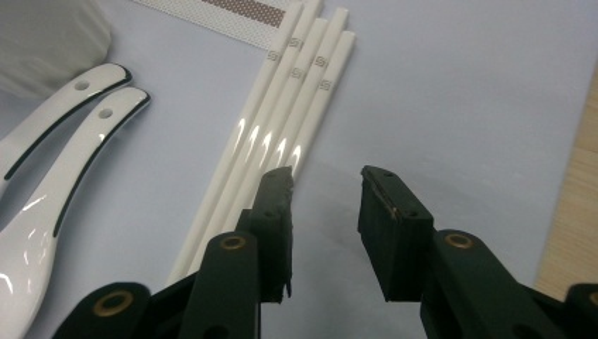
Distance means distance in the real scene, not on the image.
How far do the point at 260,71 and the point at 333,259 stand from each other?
0.298 feet

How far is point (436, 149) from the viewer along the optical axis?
0.445ft

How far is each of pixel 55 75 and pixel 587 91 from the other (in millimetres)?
244

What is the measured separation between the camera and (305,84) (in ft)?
0.467

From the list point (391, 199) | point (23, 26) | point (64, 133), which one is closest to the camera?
point (391, 199)

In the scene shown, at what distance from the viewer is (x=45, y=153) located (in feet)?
0.457

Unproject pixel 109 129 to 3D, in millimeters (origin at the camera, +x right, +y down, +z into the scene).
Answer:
(-82, -17, 132)

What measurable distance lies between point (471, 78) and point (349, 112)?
0.202ft

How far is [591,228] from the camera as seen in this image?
0.455ft

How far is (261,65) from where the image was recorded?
0.499 ft

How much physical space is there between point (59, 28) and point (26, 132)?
0.152ft

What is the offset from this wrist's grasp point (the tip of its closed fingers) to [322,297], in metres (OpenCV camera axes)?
(0.000, 0.043, 0.007)

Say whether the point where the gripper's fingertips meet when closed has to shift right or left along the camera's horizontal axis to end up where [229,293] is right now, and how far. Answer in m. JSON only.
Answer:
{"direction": "left", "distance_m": 0.021}

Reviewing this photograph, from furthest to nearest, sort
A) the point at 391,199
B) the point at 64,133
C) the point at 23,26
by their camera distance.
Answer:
the point at 64,133 > the point at 23,26 > the point at 391,199

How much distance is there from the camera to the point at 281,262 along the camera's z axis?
0.074 meters

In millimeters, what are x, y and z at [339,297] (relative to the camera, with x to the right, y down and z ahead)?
(16, 50, 120)

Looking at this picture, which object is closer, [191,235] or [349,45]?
[191,235]

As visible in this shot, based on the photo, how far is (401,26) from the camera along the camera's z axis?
0.156m

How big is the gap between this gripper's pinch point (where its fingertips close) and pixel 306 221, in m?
0.023

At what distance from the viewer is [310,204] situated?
0.429 feet

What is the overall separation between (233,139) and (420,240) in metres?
0.093

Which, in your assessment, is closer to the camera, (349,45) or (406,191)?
(406,191)

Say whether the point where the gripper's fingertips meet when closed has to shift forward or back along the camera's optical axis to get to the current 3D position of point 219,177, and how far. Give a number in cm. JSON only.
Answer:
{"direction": "forward", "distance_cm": 2.0}

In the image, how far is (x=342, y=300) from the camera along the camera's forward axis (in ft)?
0.391

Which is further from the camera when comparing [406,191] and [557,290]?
[557,290]

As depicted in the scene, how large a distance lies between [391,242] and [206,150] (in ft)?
0.316

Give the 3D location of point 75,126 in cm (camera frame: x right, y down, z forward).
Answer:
(-10.3, -2.0, 14.0)
